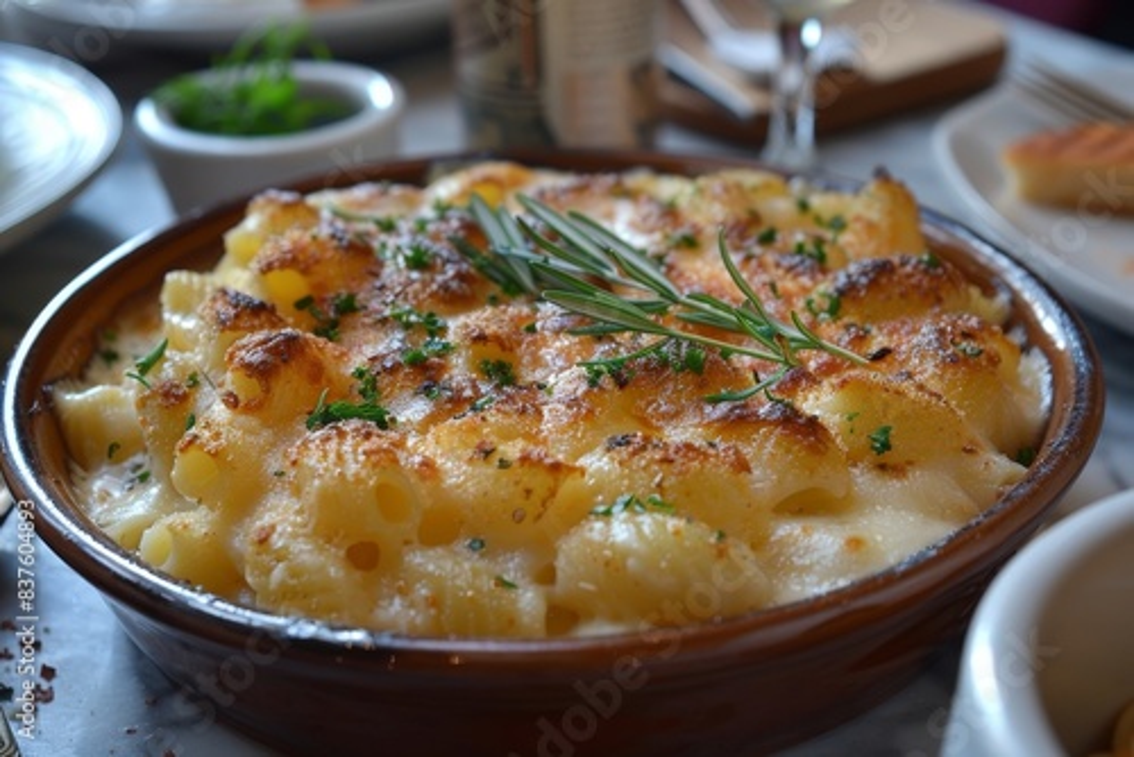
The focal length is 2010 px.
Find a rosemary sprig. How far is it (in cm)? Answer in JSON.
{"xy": [636, 277], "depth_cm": 45.1}
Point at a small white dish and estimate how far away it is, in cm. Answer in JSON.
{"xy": [275, 155], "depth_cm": 60.9}
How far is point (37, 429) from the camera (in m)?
0.432
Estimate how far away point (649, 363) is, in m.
0.424
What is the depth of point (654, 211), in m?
0.497
